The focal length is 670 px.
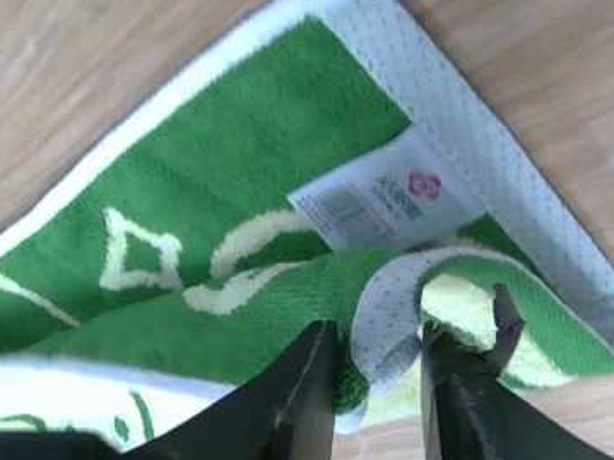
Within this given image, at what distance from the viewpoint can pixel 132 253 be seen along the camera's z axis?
0.241 metres

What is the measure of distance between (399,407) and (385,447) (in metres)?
0.042

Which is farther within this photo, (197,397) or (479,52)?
(197,397)

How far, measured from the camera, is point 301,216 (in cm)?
19.7

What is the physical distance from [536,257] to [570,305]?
1.9 centimetres

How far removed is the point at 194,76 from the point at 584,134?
0.324ft

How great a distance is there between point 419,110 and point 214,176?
0.231 feet

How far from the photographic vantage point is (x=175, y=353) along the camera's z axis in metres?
0.234

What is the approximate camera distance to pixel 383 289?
14.6 centimetres

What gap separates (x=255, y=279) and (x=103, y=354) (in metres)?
0.085

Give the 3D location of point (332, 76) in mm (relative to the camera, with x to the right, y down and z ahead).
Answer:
(6, -37, 162)

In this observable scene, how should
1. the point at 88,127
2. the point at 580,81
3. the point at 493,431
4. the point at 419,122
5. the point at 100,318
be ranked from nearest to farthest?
1. the point at 493,431
2. the point at 580,81
3. the point at 419,122
4. the point at 88,127
5. the point at 100,318

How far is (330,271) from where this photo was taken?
7.21 inches

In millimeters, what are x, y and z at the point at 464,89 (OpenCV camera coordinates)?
(36, -32, 150)

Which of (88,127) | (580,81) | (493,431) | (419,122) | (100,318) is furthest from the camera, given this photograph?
(100,318)

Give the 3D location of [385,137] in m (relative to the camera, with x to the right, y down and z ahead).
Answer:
(0.020, -0.023, 0.168)

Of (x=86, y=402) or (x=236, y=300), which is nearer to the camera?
(x=236, y=300)

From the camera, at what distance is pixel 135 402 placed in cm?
25.9

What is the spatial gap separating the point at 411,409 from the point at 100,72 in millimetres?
149

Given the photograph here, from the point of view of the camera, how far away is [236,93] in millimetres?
177

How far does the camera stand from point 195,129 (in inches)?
7.57

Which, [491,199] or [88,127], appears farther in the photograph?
[88,127]

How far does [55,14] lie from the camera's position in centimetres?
18.5
